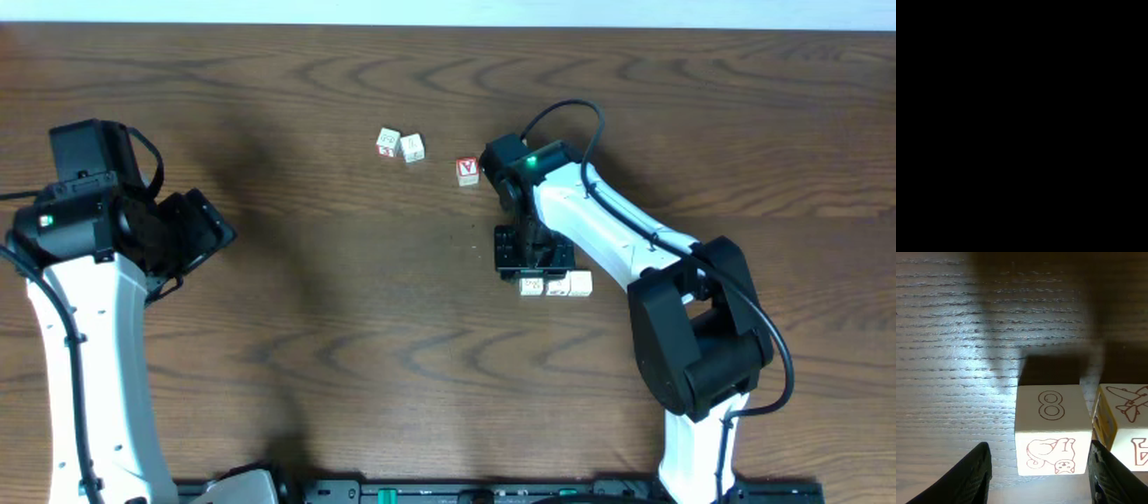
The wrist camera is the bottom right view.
Input: Distance of the blocks @ (1051, 430) from the gripper fingertips? A rough figure will do.
Output: around 2 cm
